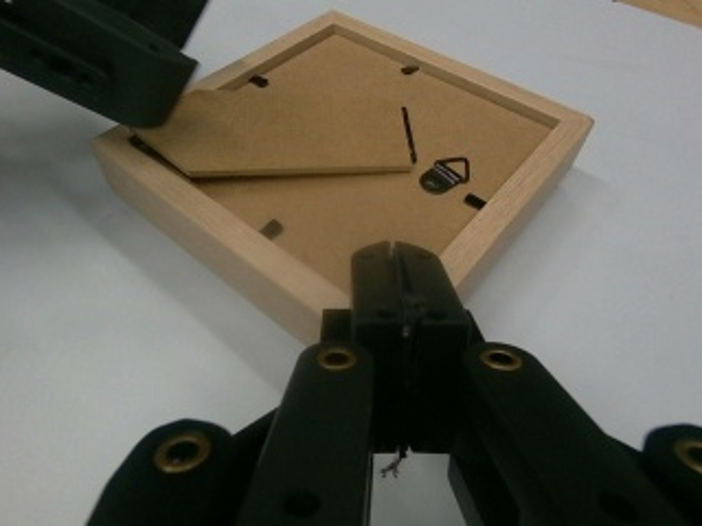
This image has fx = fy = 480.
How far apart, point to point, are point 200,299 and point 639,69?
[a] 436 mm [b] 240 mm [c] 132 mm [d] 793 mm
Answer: [b] 240 mm
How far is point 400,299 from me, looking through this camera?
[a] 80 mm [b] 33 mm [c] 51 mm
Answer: [a] 80 mm
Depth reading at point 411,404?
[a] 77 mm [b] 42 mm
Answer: [a] 77 mm
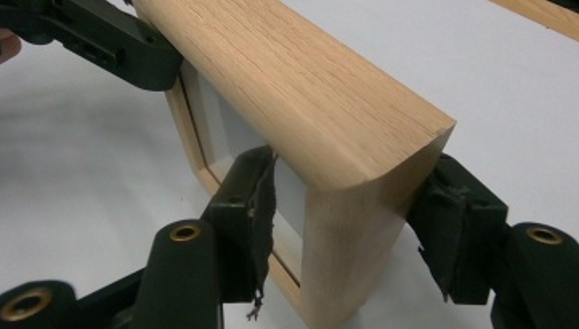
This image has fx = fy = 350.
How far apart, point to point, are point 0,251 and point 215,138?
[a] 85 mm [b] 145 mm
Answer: [b] 145 mm
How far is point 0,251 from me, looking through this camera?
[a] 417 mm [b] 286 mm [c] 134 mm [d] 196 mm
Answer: [d] 196 mm
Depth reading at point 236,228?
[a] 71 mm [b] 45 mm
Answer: [a] 71 mm
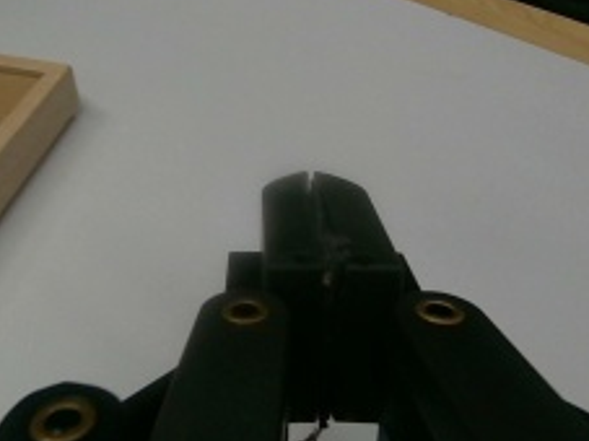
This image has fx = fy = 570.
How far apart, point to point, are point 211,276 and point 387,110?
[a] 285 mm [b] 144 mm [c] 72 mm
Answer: [b] 144 mm
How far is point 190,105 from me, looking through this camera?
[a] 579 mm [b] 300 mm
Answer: [b] 300 mm
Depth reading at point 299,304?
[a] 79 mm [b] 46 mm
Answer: [a] 79 mm
